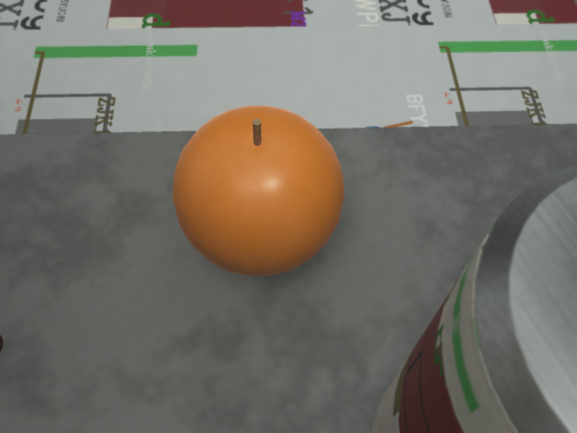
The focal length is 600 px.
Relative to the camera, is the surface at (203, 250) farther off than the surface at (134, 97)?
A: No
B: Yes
A
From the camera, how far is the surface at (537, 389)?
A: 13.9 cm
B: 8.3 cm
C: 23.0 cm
B
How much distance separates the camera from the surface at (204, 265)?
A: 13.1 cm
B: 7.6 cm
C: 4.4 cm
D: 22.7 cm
D
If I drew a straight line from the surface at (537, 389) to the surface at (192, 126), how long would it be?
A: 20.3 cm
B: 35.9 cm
A
